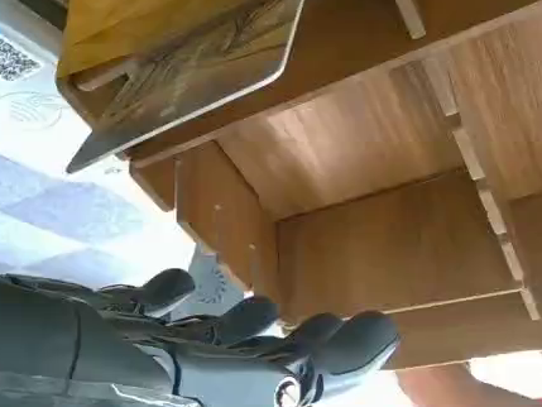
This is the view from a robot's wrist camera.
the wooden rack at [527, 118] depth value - 20 centimetres.
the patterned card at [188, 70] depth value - 12 centimetres.
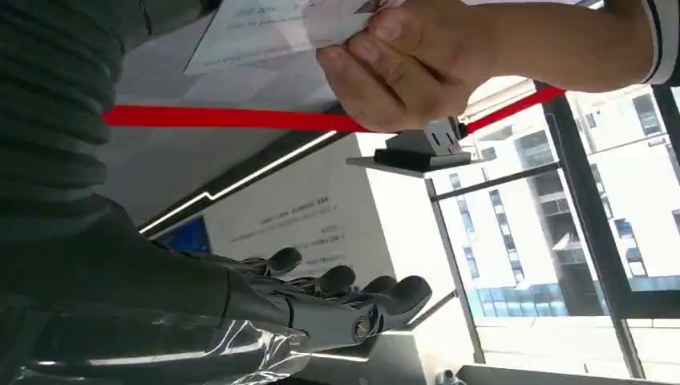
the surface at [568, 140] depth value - 283 centimetres.
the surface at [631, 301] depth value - 264 centimetres.
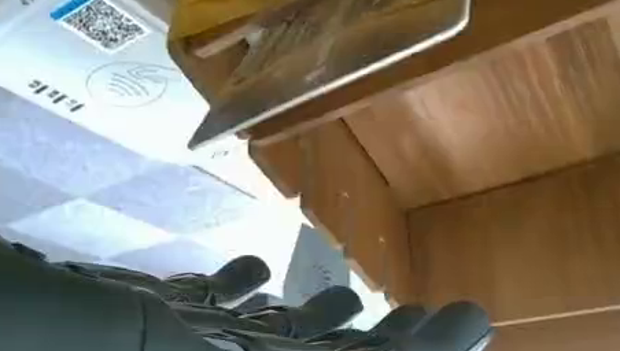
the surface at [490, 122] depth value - 20 centimetres.
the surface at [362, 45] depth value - 10 centimetres.
